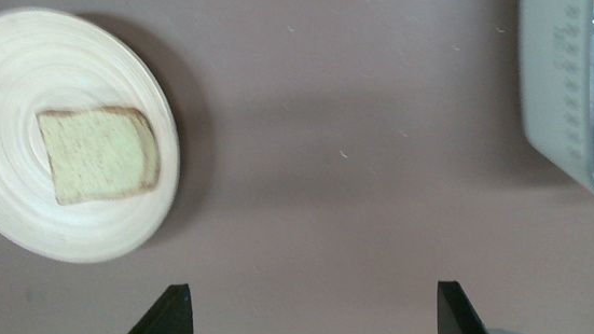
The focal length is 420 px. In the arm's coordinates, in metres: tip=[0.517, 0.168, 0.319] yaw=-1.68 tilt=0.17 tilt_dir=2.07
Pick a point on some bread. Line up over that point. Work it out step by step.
Bread: at (104, 157)
Where the gripper would land: (370, 131)
Error right in the picture ≈ -0.306 m
Error up in the picture ≈ -0.027 m
Picture right, in the arm's axes = (cos(yaw), sin(yaw)) = (cos(-1.68), sin(-1.68)) = (-0.109, -0.994)
Picture up, in the arm's axes = (-sin(yaw), cos(yaw)) = (0.994, -0.109)
Move = error right · picture right + error up · picture up = -0.306 · (-0.109, -0.994) + (-0.027) · (0.994, -0.109) = (0.007, 0.307) m
New position = tip + move = (0.517, 0.168) + (0.007, 0.307) = (0.524, 0.475) m
Length of the move = √(0.007² + 0.307²) = 0.307 m
Lined up before moving (within 0.02 m)? 0.307 ≥ 0.02, so no
